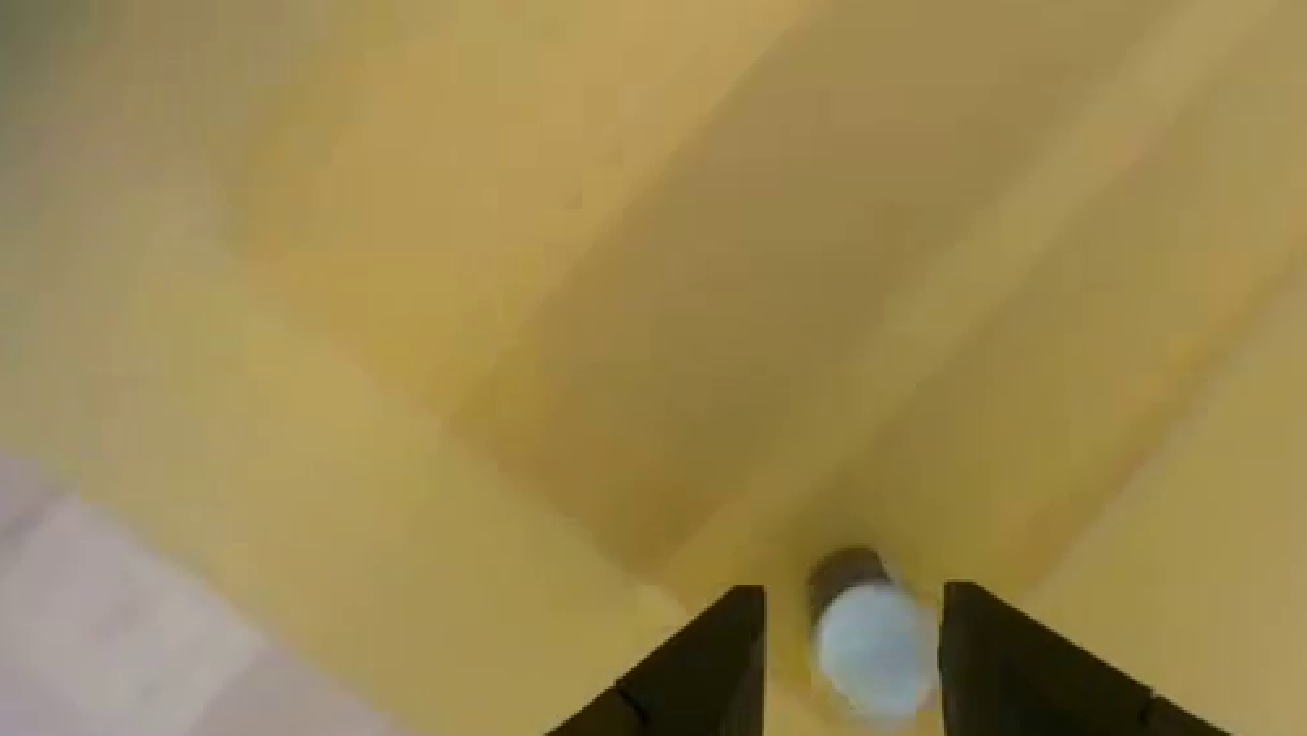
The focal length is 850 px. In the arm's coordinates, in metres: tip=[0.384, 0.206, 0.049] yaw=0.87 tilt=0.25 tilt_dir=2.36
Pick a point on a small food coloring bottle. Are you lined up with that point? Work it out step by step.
Small food coloring bottle: pixel (867, 635)
Spot straight below the gripper: (804, 549)
Gap right in the image ~ 0.007 m
Gap up in the image ~ -0.005 m
Image right, in the arm's axes = (cos(yaw), sin(yaw)) = (cos(0.87), sin(0.87)) = (0.645, 0.764)
Image up, in the arm's axes = (-sin(yaw), cos(yaw)) = (-0.764, 0.645)
Move = gap right * image right + gap up * image up = 0.007 * (0.645, 0.764) + (-0.005) * (-0.764, 0.645) = (0.008, 0.002) m
Goal = tip + move = (0.384, 0.206) + (0.008, 0.002) = (0.392, 0.208) m
Length of the move = sqrt(0.008**2 + 0.002**2) = 0.008 m
Lined up (within 0.02 m)? 0.008 < 0.02, so yes
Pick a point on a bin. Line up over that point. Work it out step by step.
Bin: pixel (567, 262)
Spot straight below the gripper: (804, 549)
Gap right in the image ~ -0.044 m
Gap up in the image ~ 0.055 m
Image right, in the arm's axes = (cos(yaw), sin(yaw)) = (cos(0.87), sin(0.87)) = (0.645, 0.764)
Image up, in the arm's axes = (-sin(yaw), cos(yaw)) = (-0.764, 0.645)
Move = gap right * image right + gap up * image up = -0.044 * (0.645, 0.764) + 0.055 * (-0.764, 0.645) = (-0.070, 0.002) m
Goal = tip + move = (0.384, 0.206) + (-0.070, 0.002) = (0.314, 0.208) m
Length of the move = sqrt((-0.070)**2 + 0.002**2) = 0.070 m
Lined up already (within 0.02 m)? 0.070 >= 0.02, so no
